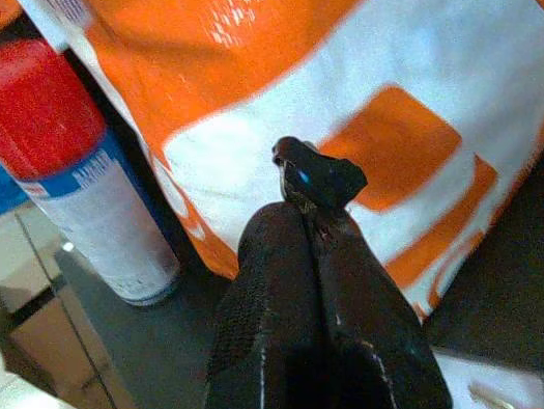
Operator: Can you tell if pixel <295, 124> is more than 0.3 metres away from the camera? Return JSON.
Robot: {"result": false}
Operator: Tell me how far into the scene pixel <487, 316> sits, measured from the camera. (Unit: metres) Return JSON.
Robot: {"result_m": 0.286}
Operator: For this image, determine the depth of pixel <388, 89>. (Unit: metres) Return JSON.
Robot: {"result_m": 0.155}
